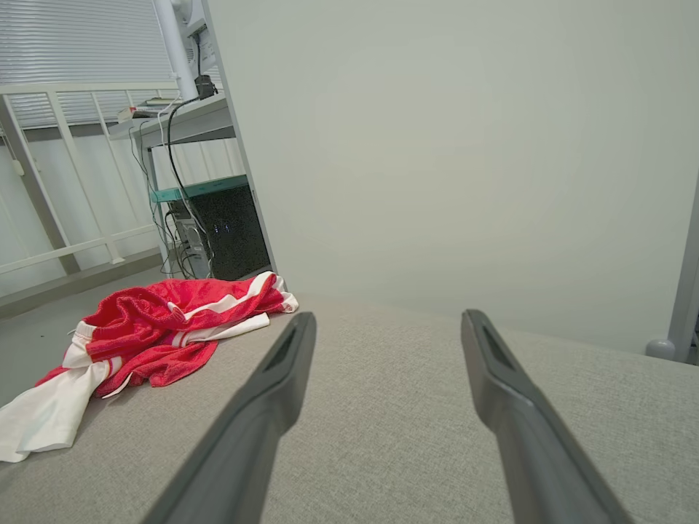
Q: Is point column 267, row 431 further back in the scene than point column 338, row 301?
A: no
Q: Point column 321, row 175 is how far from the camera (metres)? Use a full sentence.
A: The distance from the camera to point column 321, row 175 is 0.883 meters.
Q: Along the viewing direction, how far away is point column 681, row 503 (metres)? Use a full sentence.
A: Point column 681, row 503 appears at a camera distance of 0.166 meters.
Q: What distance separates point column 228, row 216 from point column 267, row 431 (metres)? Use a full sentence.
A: Taking depth into account, point column 228, row 216 and point column 267, row 431 are 1.861 meters apart.
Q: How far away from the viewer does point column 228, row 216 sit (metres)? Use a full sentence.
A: Seen from the camera, point column 228, row 216 lies at a depth of 1.827 meters.
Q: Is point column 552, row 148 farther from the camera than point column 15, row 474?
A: yes
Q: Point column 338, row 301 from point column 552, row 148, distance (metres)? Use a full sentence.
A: Point column 338, row 301 and point column 552, row 148 sit about 0.415 meters from each other.
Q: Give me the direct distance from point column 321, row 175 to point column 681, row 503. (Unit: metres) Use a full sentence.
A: A straight line from point column 321, row 175 to point column 681, row 503 would be 0.833 meters long.
